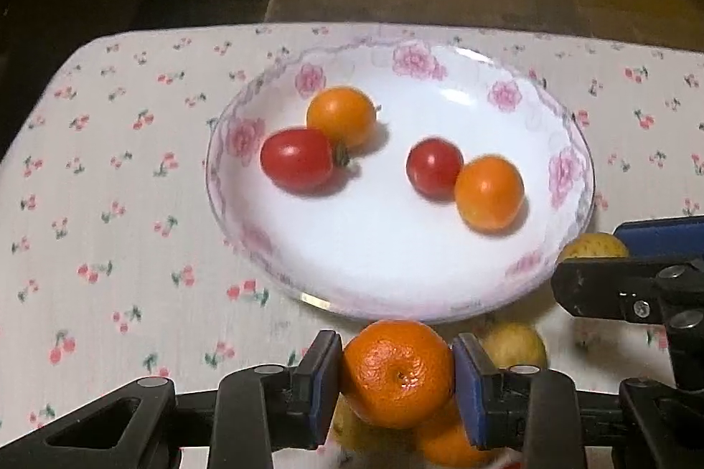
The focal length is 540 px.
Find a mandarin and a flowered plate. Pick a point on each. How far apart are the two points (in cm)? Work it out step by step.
Mandarin: at (397, 373), depth: about 13.9 cm
Flowered plate: at (575, 140), depth: about 26.1 cm
Gap in the image plane: about 12.2 cm
Depth gap = 26.1 - 13.9 = 12.2 cm
Distance = sqrt(gap in the image plane^2 + depth gap^2) = sqrt(12.2^2 + 12.2^2) = 17.3 cm
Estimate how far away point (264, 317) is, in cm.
22.8
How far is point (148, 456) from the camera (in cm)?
7.2
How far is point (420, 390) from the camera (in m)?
0.139
